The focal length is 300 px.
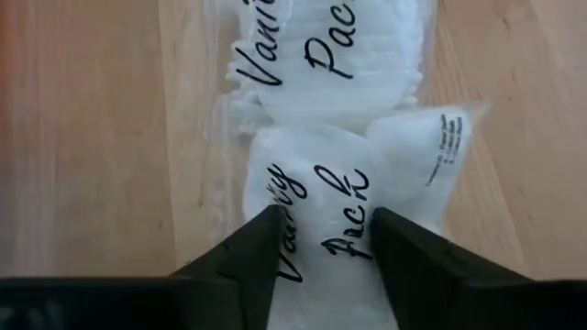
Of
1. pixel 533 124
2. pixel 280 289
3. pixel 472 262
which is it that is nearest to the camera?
pixel 472 262

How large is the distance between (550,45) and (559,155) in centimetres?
4.8

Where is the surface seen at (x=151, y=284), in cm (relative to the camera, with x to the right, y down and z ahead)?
(-1.7, 1.4, 3.5)

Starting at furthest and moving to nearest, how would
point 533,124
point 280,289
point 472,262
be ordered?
point 533,124, point 280,289, point 472,262

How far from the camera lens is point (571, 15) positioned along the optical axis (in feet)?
0.42

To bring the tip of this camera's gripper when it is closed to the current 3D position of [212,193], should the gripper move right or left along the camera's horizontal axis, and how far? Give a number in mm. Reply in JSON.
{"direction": "left", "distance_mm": 40}

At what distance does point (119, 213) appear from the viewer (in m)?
0.10

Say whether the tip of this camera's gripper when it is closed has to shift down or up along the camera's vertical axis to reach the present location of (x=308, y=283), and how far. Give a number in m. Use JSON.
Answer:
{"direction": "down", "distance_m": 0.019}

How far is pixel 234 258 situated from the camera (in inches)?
2.60

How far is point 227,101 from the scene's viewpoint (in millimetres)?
108

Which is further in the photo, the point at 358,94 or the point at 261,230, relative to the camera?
the point at 358,94

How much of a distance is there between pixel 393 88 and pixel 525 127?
0.06 m

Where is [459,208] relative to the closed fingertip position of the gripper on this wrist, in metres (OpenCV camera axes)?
(0.052, -0.003, 0.002)

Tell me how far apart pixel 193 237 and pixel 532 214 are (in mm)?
127

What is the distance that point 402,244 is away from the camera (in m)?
0.08

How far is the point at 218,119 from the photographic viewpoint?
10.8 centimetres

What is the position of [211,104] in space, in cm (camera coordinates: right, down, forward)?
(-3.1, -2.4, 11.0)

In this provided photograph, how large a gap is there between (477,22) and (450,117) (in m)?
0.06

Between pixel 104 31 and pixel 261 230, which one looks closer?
pixel 261 230

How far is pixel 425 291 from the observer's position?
6.9 centimetres

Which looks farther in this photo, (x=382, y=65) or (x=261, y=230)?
(x=382, y=65)

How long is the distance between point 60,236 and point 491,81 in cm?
17.4

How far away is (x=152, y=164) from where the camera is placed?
10.7 centimetres

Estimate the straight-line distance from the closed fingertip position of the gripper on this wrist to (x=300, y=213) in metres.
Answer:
0.02

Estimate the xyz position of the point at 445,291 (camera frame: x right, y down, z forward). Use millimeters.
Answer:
(31, 26, 62)

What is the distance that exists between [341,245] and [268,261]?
0.086ft

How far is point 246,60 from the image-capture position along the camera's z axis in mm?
104
